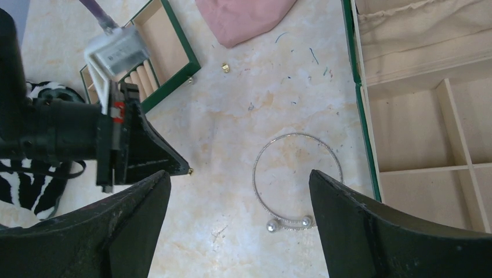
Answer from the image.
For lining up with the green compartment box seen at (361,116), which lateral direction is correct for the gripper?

right

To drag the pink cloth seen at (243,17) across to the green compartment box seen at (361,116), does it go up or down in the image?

down

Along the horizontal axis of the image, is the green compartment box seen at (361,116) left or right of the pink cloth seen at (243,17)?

right

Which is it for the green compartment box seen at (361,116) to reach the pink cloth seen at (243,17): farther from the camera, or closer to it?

farther

